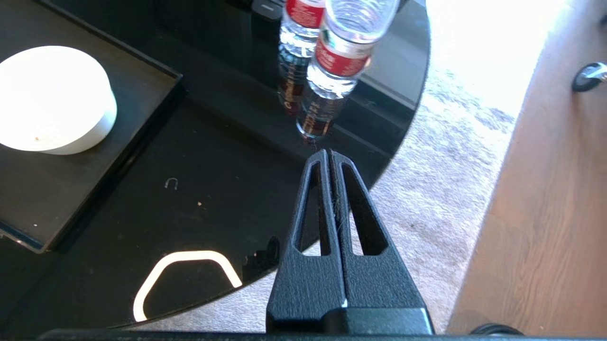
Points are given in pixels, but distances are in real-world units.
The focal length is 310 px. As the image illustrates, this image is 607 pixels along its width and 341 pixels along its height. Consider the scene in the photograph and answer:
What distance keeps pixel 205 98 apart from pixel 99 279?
0.236m

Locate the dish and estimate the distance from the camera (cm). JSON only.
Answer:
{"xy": [51, 99], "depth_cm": 33.9}

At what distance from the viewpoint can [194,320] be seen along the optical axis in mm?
705

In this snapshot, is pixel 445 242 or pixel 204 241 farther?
pixel 445 242

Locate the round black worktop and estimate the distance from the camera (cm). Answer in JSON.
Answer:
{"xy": [227, 157], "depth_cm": 37.4}

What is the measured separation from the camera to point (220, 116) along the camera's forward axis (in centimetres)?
38.9

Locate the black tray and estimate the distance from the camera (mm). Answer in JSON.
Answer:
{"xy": [142, 66], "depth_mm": 386}

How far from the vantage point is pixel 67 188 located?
0.334 meters

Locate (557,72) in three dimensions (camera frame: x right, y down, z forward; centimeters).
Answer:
(88.4, -35.5, 105.9)

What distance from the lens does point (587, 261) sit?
89.1 centimetres

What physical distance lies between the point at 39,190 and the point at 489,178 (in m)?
1.019

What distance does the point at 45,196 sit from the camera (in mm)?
329

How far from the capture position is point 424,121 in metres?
0.930

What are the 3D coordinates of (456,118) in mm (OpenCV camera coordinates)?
(470, -172, 946)

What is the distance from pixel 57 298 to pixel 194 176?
179 mm

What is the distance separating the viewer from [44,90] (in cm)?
34.1

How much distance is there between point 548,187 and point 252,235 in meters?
1.003

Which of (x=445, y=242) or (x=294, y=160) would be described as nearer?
(x=294, y=160)

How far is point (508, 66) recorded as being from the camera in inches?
40.45
